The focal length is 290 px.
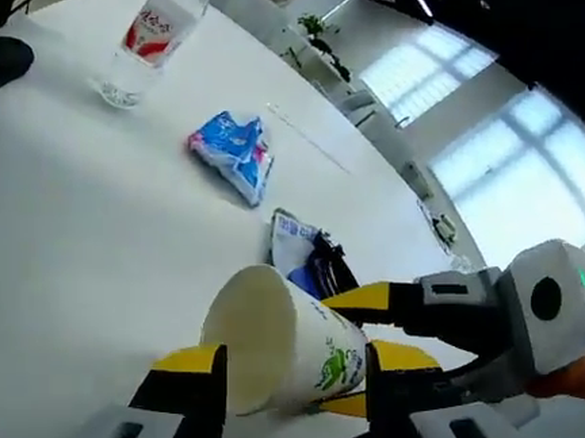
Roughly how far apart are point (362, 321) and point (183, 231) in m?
0.16

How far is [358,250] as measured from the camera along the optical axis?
0.48 metres

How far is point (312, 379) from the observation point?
0.348ft

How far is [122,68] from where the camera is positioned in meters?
0.20

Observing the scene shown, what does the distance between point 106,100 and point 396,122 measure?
140.63 inches

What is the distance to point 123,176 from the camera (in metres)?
0.20

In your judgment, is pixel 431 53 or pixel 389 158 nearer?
pixel 389 158

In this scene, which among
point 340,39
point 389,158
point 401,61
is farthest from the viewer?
point 340,39

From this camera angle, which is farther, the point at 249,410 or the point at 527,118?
the point at 527,118

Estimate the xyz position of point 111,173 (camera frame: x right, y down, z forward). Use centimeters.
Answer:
(-14.6, -3.7, 19.6)

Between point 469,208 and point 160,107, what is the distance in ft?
9.21

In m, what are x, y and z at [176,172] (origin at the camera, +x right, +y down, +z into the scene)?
(-0.111, -0.045, 0.257)

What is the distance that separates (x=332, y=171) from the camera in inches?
24.57

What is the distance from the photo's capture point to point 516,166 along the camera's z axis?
2.13 metres

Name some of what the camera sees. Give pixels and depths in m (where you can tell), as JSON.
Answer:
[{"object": "water bottle", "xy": [146, 27]}, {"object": "blue tissue pack", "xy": [236, 150]}, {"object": "cup", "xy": [268, 337], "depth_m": 0.109}, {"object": "wipes packet", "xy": [297, 242], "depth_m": 0.320}, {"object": "white round table", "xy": [30, 208]}]

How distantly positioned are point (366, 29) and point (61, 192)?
5.68 m

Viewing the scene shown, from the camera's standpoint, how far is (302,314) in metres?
0.11

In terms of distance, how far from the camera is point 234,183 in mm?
297
